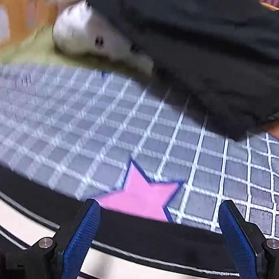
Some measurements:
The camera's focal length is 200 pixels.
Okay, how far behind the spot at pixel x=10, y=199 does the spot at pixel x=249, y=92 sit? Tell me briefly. The spot at pixel x=249, y=92 sits 0.079 m further back.
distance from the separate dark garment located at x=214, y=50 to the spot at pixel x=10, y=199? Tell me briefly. The distance is about 0.379 m.
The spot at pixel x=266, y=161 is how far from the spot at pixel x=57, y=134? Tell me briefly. Around 0.345 m.
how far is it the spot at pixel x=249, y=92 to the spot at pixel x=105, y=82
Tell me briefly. 0.282 m or so.
